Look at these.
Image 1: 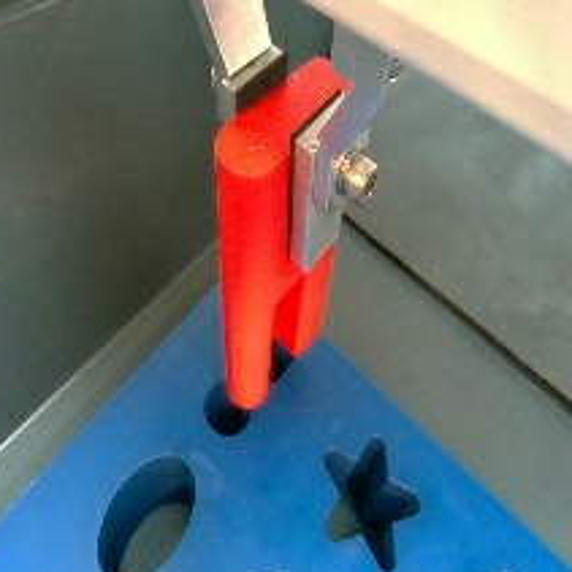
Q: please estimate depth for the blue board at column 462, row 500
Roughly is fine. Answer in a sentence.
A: The range from the camera to the blue board at column 462, row 500 is 8 in.
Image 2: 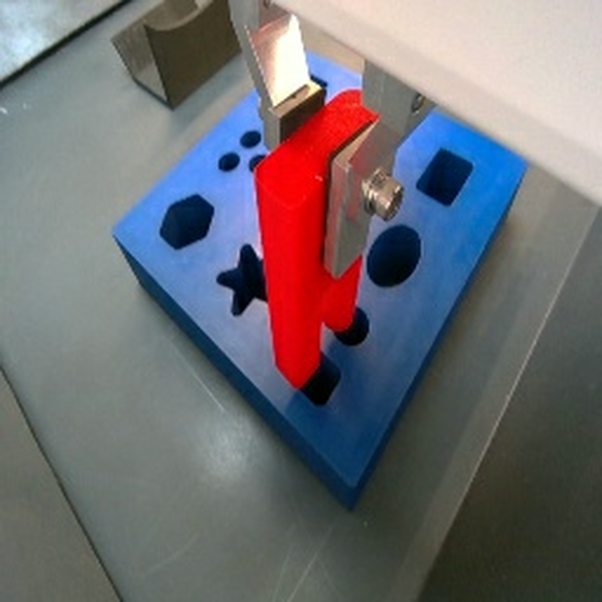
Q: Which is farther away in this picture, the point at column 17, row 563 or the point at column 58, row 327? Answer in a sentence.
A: Looking at the point at column 17, row 563 and the point at column 58, row 327, the one further back is the point at column 58, row 327.
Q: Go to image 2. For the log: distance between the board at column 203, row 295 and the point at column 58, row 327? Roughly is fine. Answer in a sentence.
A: A straight line from the board at column 203, row 295 to the point at column 58, row 327 would be 6 in long.
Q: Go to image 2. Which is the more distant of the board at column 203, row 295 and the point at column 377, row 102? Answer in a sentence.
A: From the camera's viewpoint, the farther of the board at column 203, row 295 and the point at column 377, row 102 is the board at column 203, row 295.
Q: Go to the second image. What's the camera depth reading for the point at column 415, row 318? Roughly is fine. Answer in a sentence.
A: From the lens, the point at column 415, row 318 is about 9 in away.
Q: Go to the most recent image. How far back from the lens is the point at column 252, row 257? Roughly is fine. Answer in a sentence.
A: The distance from the camera to the point at column 252, row 257 comes out to 11 in.
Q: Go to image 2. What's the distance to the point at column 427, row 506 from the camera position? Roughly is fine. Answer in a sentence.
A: Relative to the camera, the point at column 427, row 506 sits at a depth of 9 in.
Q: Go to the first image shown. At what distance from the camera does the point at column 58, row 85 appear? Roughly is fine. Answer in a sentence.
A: Along the camera's viewing axis, the point at column 58, row 85 is 8 in out.
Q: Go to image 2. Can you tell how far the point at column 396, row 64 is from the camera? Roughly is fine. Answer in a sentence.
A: Relative to the camera, the point at column 396, row 64 sits at a depth of 3 in.
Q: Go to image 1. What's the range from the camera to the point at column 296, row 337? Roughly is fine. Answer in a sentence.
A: The photo places the point at column 296, row 337 at a depth of 7 in.
